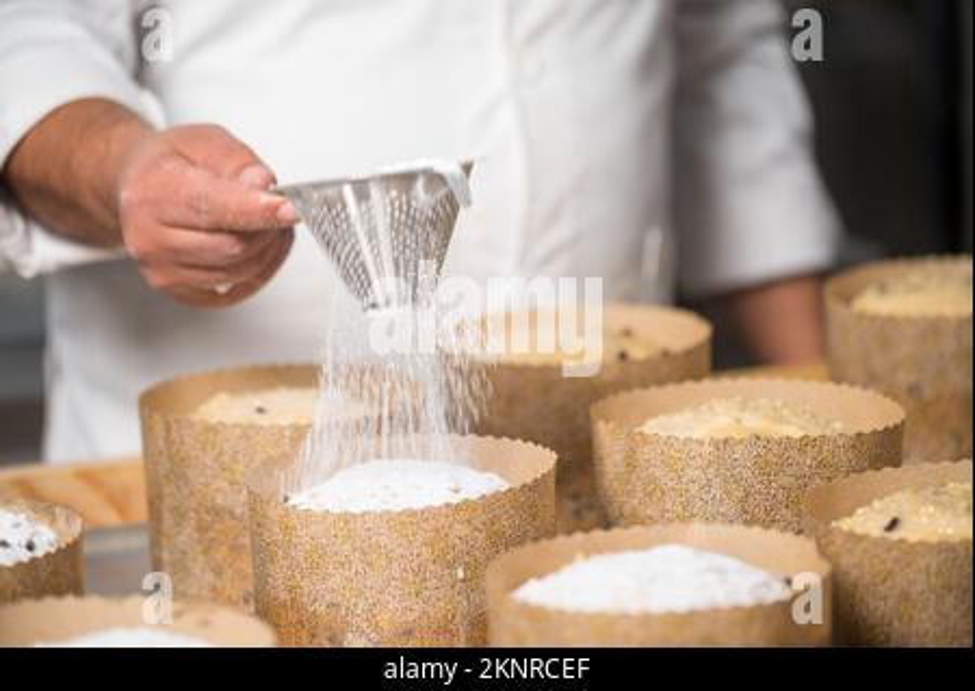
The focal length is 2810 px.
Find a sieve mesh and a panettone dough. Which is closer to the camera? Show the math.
Sieve mesh: pixel (386, 228), depth ≈ 150.2 cm
Panettone dough: pixel (653, 583), depth ≈ 131.6 cm
Depths: 131.6 < 150.2
Closer: panettone dough
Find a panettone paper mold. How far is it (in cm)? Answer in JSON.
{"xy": [666, 624], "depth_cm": 126.2}
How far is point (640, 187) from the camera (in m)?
2.22
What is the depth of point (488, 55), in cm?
210.1
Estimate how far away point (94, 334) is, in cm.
220.1
